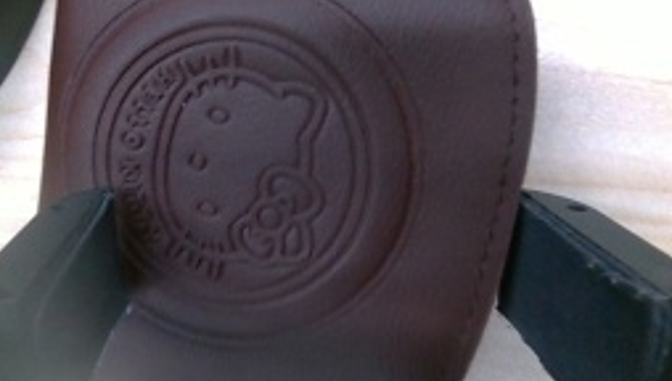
> Could you estimate how far the pouch @ (281, 30) is from the camera? Reply in plain English.
The camera is 0.088 meters from the pouch @ (281, 30).
> Checking: how far is the embossed cat-face stamp @ (250, 170) from the spot at (101, 54)? Reply in plain English.
Approximately 0.032 meters.
> Does the spot at (19, 75) appear closer to the camera than the embossed cat-face stamp @ (250, 170) in this picture?
nope
> I want to know how far the spot at (355, 284) is from the camera. Reply in plain English.
That's 0.097 meters.
> Please report the distance between the lens and the spot at (210, 93). Reply in plain English.
The camera is 0.091 meters from the spot at (210, 93).
> Depth estimate for the spot at (350, 310), please. Reply in plain English.
Somewhere near 0.098 meters.
> The spot at (562, 358) is how far from the camera? Reply in plain English.
About 0.084 meters from the camera.
> At what distance from the camera does the spot at (101, 54) appear? Reply in plain English.
0.091 meters from the camera.
